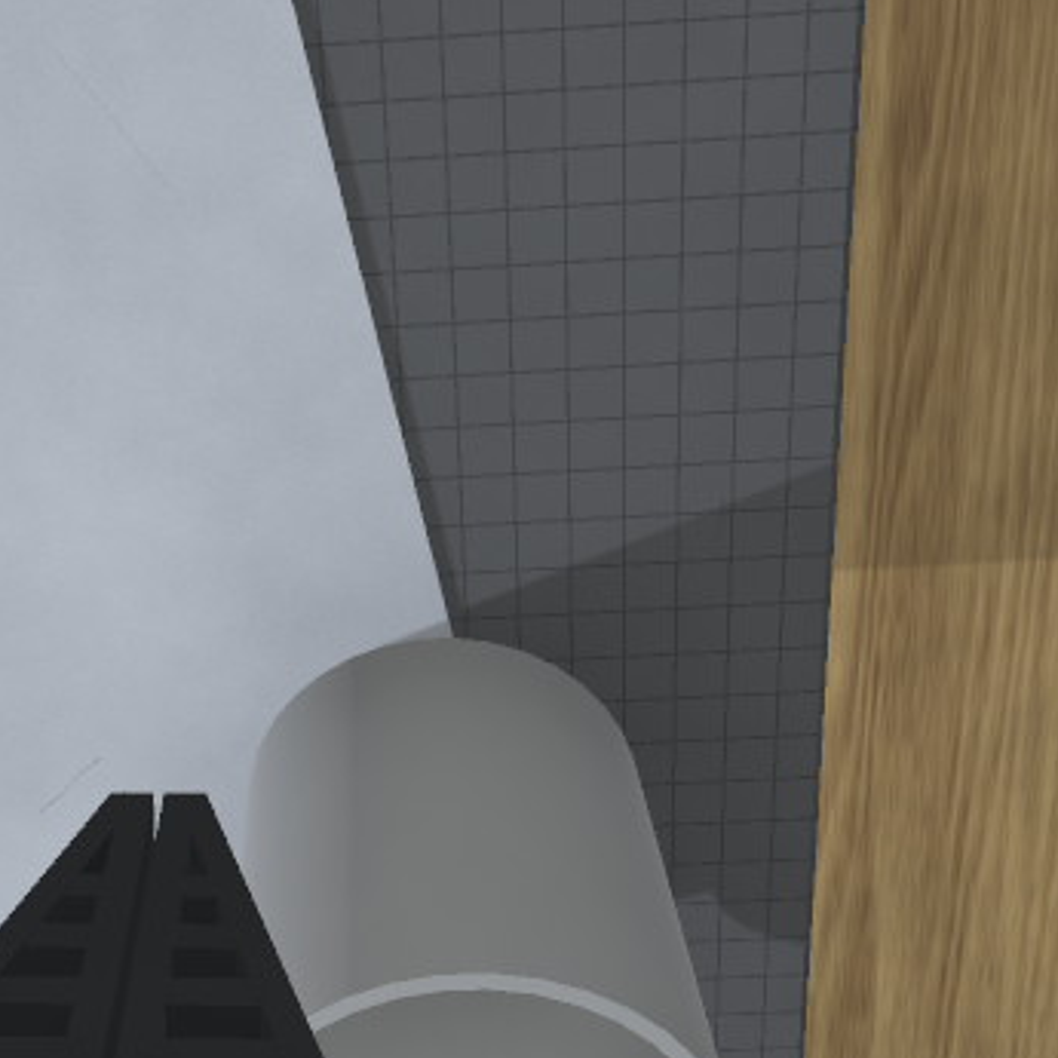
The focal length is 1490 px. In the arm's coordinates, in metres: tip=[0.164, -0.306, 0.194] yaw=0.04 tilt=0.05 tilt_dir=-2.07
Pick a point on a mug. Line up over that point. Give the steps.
Mug: at (476, 881)
Where the gripper would land: (262, 336)
Offset right in the picture: about 0.038 m
Offset up in the picture: about -0.065 m
Picture right, in the arm's axes = (cos(yaw), sin(yaw)) = (cos(0.04), sin(0.04)) = (0.999, 0.040)
Picture up, in the arm's axes = (-sin(yaw), cos(yaw)) = (-0.040, 0.999)
Move = offset right * picture right + offset up * picture up = 0.038 * (0.999, 0.040) + (-0.065) * (-0.040, 0.999) = (0.041, -0.063) m
New position = tip + move = (0.164, -0.306) + (0.041, -0.063) = (0.205, -0.369) m
Distance to move = sqrt(0.041^2 + (-0.063)^2) = 0.075 m
Lined up already (within 0.02 m)? 0.075 >= 0.02, so no
